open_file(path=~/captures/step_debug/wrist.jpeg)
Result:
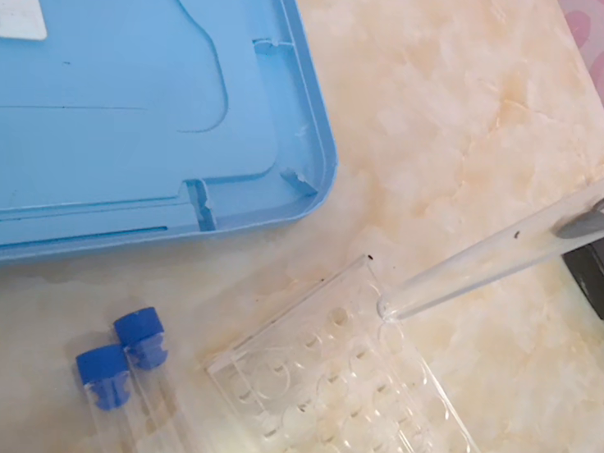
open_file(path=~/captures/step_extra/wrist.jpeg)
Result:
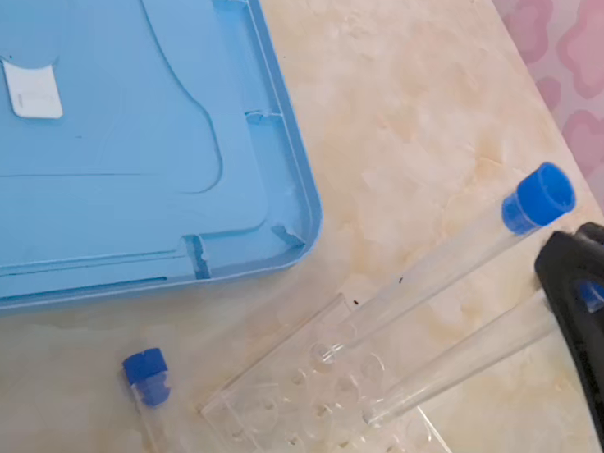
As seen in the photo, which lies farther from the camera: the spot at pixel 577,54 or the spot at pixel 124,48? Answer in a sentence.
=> Of the spot at pixel 577,54 and the spot at pixel 124,48, the one sitting further away is the spot at pixel 577,54.
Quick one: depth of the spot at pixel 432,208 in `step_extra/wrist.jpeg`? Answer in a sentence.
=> The photo places the spot at pixel 432,208 in `step_extra/wrist.jpeg` at a depth of 37.1 cm.
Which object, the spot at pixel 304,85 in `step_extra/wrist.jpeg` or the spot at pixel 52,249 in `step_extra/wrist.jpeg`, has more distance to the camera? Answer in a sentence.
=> Given the spot at pixel 304,85 in `step_extra/wrist.jpeg` and the spot at pixel 52,249 in `step_extra/wrist.jpeg`, the farther one from the lens is the spot at pixel 304,85 in `step_extra/wrist.jpeg`.
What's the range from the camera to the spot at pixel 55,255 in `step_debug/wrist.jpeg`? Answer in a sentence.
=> Measured from the camera, the spot at pixel 55,255 in `step_debug/wrist.jpeg` is 21.6 cm away.
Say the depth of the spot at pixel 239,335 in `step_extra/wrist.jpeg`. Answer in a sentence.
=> The distance from the camera to the spot at pixel 239,335 in `step_extra/wrist.jpeg` comes out to 27.6 cm.
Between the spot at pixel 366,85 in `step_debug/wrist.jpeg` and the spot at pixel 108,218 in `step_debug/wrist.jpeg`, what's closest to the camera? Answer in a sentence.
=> Of the spot at pixel 366,85 in `step_debug/wrist.jpeg` and the spot at pixel 108,218 in `step_debug/wrist.jpeg`, the lower depth value goes to the spot at pixel 108,218 in `step_debug/wrist.jpeg`.
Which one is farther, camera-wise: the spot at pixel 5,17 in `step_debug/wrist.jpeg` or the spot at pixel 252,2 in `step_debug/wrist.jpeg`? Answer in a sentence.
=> Of the spot at pixel 5,17 in `step_debug/wrist.jpeg` and the spot at pixel 252,2 in `step_debug/wrist.jpeg`, the one farther from the camera is the spot at pixel 252,2 in `step_debug/wrist.jpeg`.
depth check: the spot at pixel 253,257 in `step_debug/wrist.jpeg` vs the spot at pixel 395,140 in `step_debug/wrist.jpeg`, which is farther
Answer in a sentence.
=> Measured from the camera, the farther of the spot at pixel 253,257 in `step_debug/wrist.jpeg` and the spot at pixel 395,140 in `step_debug/wrist.jpeg` is the spot at pixel 395,140 in `step_debug/wrist.jpeg`.
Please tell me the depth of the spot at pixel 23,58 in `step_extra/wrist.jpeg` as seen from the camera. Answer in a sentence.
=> By my estimate, the spot at pixel 23,58 in `step_extra/wrist.jpeg` is 28.8 cm from the camera.
